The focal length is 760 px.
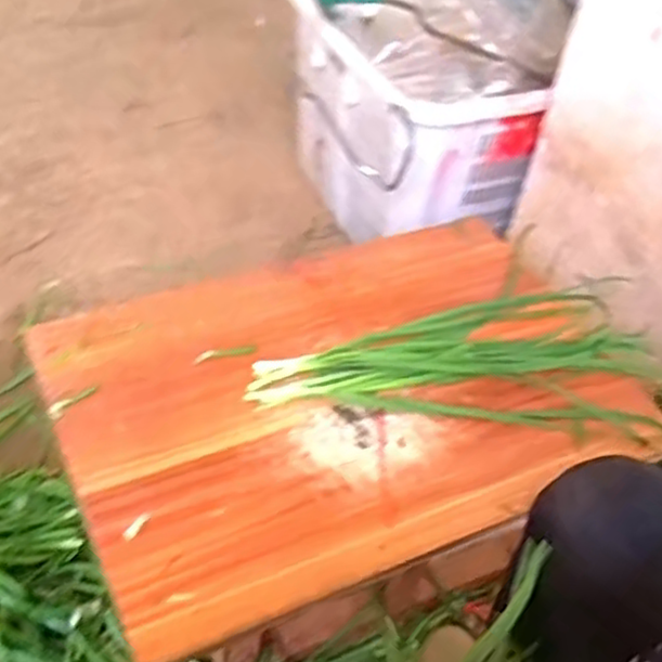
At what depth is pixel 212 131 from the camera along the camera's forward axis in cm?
166.2

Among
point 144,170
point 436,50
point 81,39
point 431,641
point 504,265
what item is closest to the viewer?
point 431,641

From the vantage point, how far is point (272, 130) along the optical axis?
1.692m

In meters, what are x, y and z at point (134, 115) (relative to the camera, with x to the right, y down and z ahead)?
(-0.438, -0.477, 1.781)

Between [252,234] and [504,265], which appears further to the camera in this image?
[252,234]

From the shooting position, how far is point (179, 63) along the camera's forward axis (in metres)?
1.860

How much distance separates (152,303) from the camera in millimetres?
823

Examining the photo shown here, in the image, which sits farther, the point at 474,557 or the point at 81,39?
the point at 81,39

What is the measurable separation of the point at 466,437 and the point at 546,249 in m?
0.540

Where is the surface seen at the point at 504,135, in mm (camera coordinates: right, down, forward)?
(254, -282, 1149)

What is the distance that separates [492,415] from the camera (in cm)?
75.4

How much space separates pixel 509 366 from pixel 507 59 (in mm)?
627

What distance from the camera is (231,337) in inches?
31.60

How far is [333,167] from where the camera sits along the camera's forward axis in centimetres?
134.6

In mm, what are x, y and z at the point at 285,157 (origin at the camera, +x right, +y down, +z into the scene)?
(-97, -368, 1696)

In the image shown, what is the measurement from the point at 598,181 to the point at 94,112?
112.5 cm

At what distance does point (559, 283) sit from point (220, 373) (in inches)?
24.03

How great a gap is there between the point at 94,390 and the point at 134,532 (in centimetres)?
16.8

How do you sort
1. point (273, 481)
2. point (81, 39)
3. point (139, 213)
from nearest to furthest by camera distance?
1. point (273, 481)
2. point (139, 213)
3. point (81, 39)

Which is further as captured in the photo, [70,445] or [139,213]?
[139,213]

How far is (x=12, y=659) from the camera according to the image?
30.35 inches

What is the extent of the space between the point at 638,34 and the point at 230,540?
2.405ft

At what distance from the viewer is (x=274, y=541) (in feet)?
2.063
